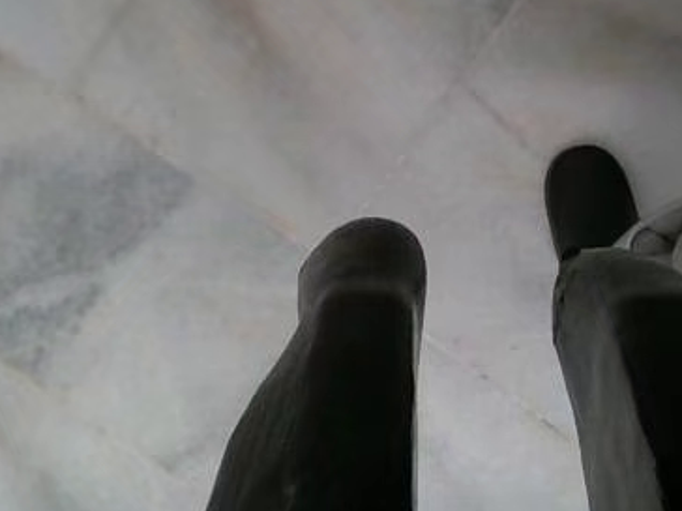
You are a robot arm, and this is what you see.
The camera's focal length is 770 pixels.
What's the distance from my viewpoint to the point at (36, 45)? 27.6 in.
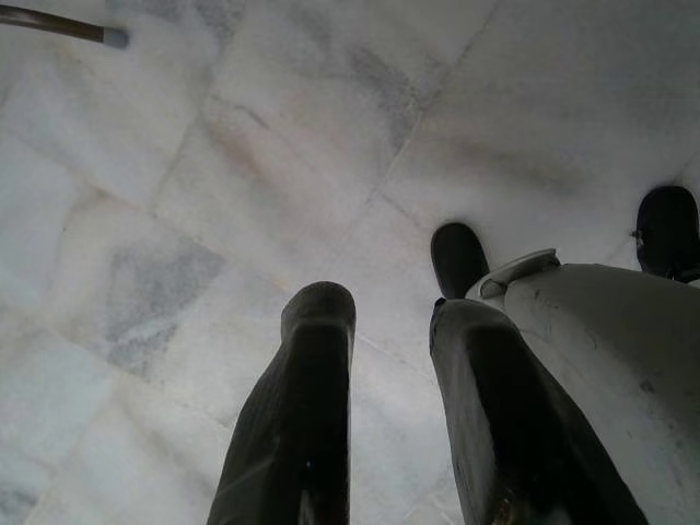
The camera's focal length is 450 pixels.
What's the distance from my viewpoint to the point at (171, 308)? 27.6 in.
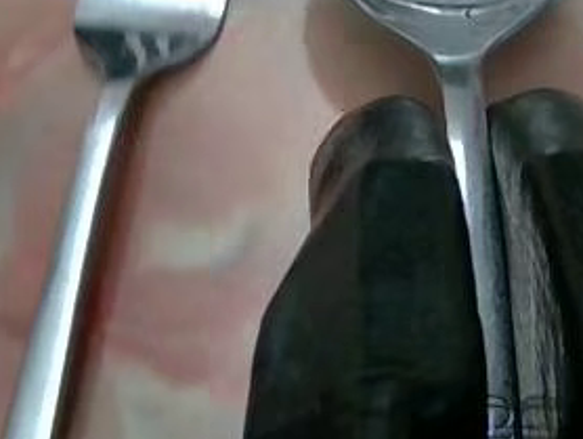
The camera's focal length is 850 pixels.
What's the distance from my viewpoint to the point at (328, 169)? 3.9 in.
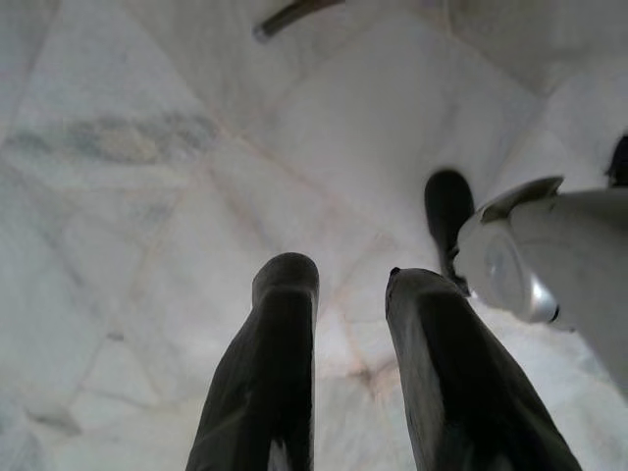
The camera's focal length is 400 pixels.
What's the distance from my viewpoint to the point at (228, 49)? 24.5 in.
